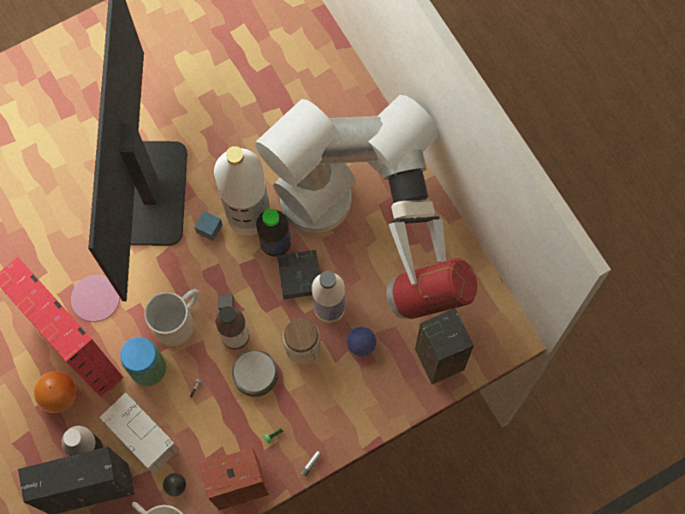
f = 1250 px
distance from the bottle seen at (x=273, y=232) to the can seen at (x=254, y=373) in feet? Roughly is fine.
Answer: 1 foot.
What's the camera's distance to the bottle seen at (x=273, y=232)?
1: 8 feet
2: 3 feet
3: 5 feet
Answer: 1
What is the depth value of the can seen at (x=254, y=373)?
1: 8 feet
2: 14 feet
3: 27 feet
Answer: 1
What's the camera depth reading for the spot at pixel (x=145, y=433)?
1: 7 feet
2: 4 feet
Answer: 1
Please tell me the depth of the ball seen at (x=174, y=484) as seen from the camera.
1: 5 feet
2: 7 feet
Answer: 2
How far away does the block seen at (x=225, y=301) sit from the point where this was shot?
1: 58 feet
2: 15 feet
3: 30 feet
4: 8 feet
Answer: 4
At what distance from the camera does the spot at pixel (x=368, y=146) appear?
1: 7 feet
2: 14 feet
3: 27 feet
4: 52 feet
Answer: 1
